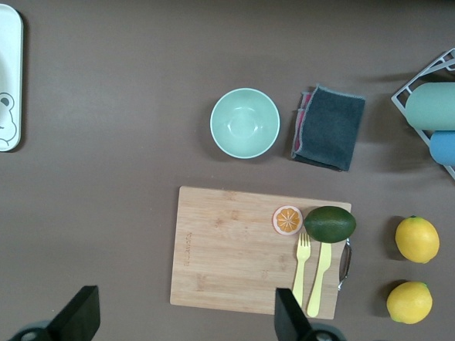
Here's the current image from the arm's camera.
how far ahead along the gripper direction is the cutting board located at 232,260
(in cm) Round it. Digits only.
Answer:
41
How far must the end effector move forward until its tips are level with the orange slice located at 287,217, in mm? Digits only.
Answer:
403
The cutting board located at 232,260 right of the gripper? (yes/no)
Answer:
yes
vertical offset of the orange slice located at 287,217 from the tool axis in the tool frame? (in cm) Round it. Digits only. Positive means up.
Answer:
-5
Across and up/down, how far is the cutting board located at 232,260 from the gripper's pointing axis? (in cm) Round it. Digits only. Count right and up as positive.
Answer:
[6, -13]
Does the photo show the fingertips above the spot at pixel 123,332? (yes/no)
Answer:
yes
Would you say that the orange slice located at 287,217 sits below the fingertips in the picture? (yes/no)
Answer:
no
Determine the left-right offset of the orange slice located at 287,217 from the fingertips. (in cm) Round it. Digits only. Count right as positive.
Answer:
16
